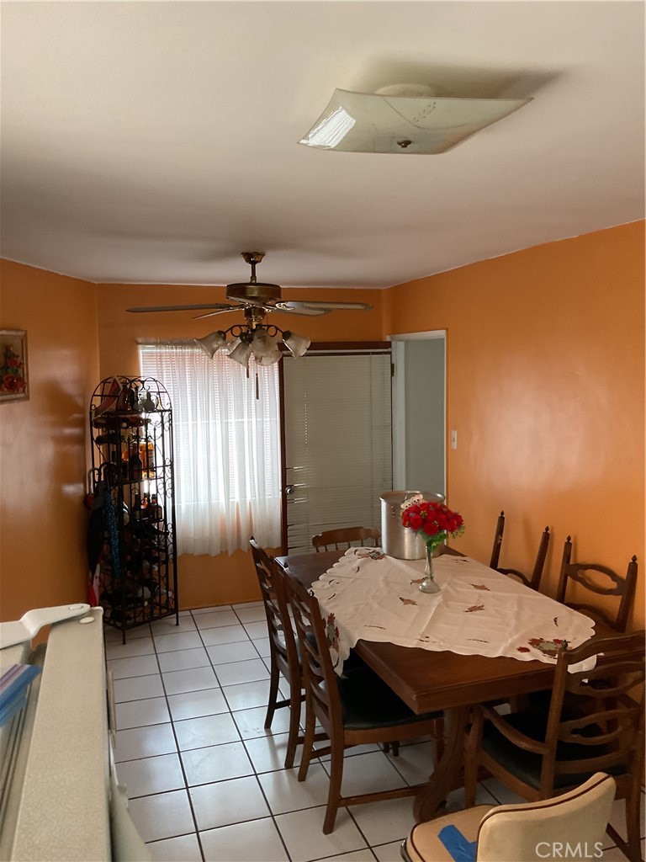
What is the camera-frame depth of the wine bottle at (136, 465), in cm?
500.7
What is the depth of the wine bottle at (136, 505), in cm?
503.7
